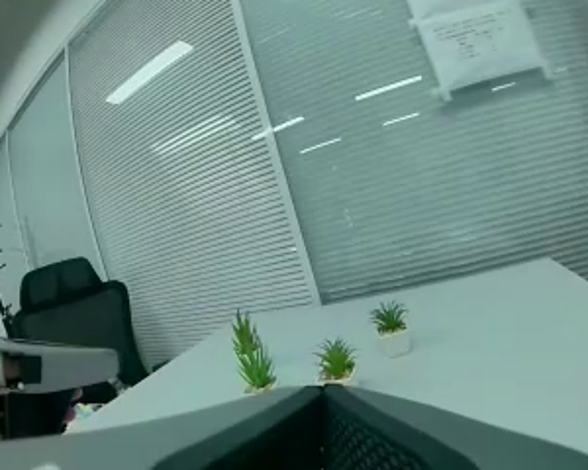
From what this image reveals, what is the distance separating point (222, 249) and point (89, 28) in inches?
58.61

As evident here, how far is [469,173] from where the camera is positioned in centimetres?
72.7

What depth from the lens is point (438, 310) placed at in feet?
1.869

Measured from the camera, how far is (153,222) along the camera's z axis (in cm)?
120.6

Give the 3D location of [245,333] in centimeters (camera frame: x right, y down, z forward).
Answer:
(-9.6, 19.3, 56.2)

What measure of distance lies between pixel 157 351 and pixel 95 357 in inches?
53.64

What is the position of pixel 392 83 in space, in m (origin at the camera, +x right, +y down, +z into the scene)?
(0.278, -0.442, 0.773)

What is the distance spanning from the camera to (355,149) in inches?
33.29

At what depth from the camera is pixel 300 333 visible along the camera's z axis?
70.6cm

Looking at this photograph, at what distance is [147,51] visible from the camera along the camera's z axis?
1.112 m

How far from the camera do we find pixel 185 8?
3.328 ft

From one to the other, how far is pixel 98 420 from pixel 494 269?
41.15 inches

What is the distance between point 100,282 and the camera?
1170mm

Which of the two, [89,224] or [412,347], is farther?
[89,224]

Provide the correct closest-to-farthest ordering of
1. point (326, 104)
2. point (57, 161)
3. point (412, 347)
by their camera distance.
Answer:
point (412, 347) < point (326, 104) < point (57, 161)

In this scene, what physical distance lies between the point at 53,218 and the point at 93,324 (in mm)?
881

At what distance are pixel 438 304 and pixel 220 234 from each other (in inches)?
30.32

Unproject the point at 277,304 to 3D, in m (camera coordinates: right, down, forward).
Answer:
(-0.060, 0.243, 1.021)

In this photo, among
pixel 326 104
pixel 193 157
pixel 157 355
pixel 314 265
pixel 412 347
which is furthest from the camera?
pixel 157 355

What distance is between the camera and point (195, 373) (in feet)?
2.100

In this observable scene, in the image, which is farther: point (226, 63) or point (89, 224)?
point (89, 224)

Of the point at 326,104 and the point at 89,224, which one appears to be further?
the point at 89,224

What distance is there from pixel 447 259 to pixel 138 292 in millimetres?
1316
